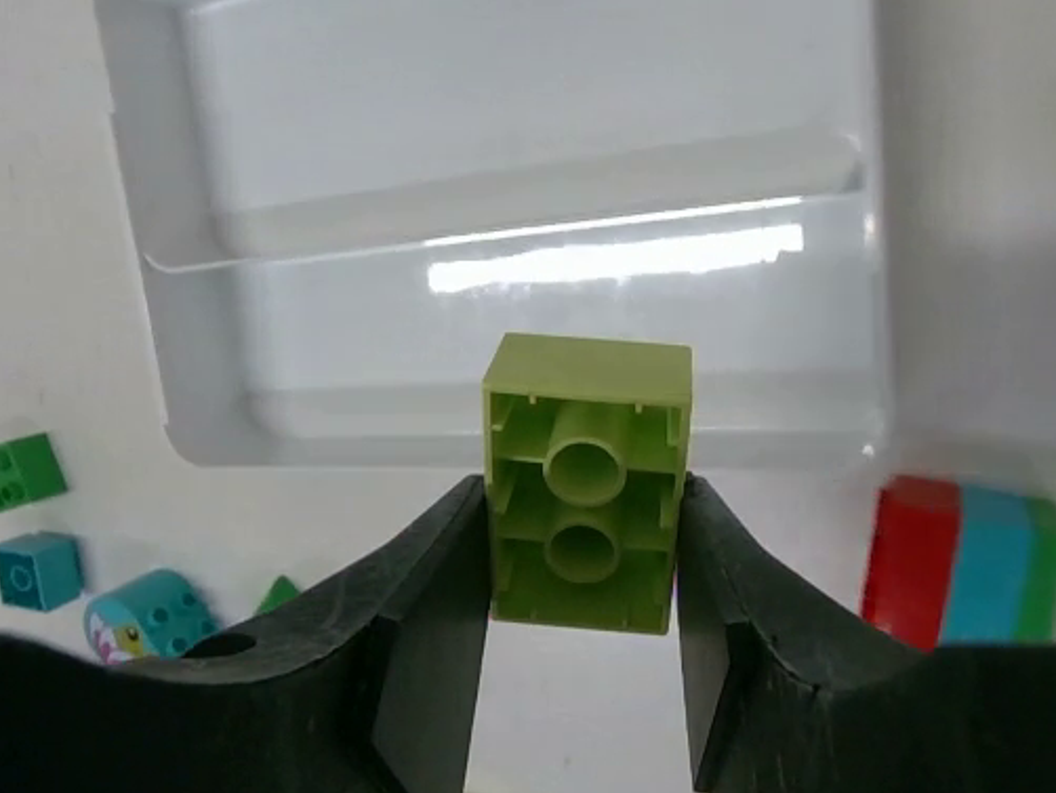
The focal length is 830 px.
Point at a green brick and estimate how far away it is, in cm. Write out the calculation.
Position in the image: (585, 415)
Edge pixels: (571, 625), (591, 340)
Apparent span = √((591 - 571)² + (625 - 340)²) = 286 px
Physical span ≈ 4.8 cm
Distance from the camera = focal length · physical span / apparent span = 830 · 4.8 / 286 = 13.9 cm
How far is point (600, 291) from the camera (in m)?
0.289
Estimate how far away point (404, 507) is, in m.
0.338
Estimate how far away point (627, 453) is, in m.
0.129
